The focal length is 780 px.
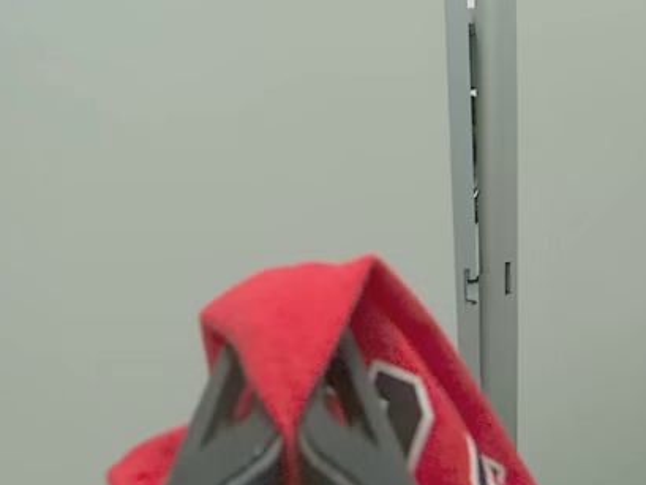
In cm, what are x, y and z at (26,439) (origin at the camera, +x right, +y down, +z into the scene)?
(-22.5, 15.0, 56.6)

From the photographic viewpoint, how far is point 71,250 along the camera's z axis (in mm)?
569

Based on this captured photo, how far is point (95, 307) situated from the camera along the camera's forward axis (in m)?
0.584

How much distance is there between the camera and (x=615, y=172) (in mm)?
874

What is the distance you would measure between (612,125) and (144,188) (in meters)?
0.529

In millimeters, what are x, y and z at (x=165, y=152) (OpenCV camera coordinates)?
(-122, -71, 599)

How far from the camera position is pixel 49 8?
0.538 m

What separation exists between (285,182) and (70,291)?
0.201 meters

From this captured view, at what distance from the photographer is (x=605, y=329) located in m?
0.901

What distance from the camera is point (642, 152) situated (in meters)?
0.892

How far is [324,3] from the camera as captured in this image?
0.657 metres

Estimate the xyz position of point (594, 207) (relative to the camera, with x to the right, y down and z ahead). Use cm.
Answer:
(29.6, -3.8, 86.7)

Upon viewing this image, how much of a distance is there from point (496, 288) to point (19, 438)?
487 millimetres

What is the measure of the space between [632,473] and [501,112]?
496 mm

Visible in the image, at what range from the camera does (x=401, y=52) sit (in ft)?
2.324

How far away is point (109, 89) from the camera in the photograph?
0.569 meters
